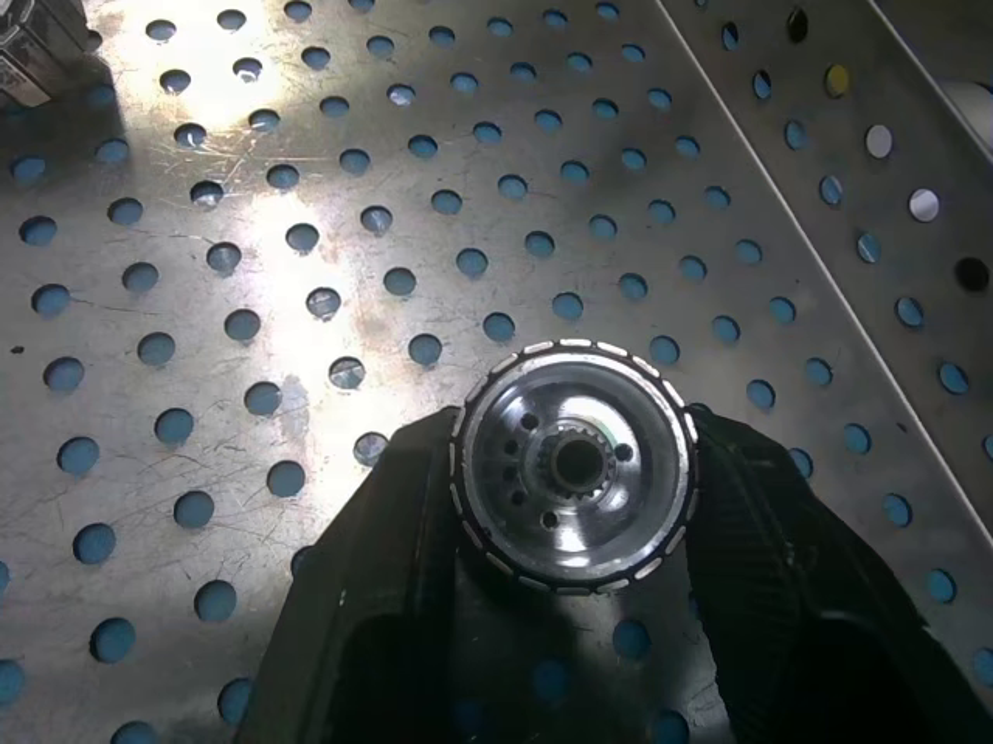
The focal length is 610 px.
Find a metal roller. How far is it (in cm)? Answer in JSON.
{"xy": [571, 464], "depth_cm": 9.4}
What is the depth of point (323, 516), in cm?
9.9
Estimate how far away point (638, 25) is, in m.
0.149
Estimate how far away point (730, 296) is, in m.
0.124
